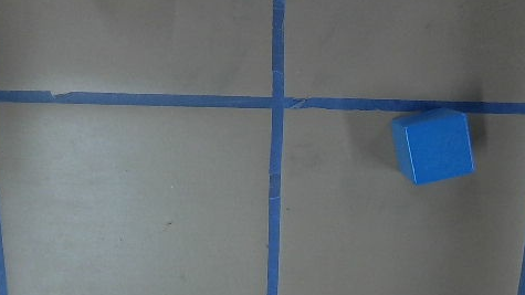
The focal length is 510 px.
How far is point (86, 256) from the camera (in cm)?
46.1
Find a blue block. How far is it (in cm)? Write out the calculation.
Position in the image: (432, 139)
Endpoints: (426, 112), (441, 179)
Size in pixels = √((441 − 426)² + (179 − 112)²) = 69 px
Actual size ≈ 5.5 cm
Distance = focal length × actual size ÷ size in pixels = 510 × 5.5 ÷ 69 = 40.7 cm
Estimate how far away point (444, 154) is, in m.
0.400
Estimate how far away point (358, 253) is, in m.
0.470
